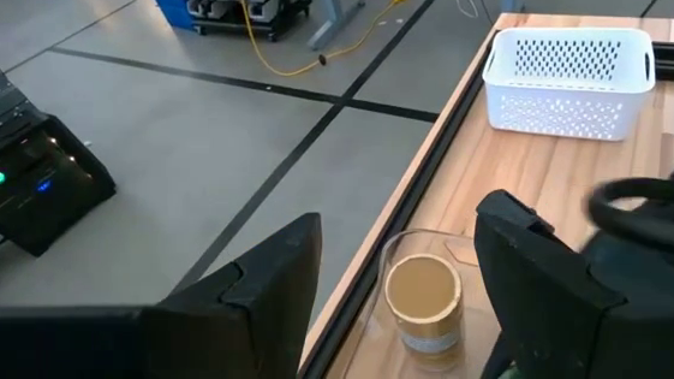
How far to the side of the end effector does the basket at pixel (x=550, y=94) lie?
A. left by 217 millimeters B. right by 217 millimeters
B.
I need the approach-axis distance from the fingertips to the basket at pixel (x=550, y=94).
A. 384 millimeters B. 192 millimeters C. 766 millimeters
A.
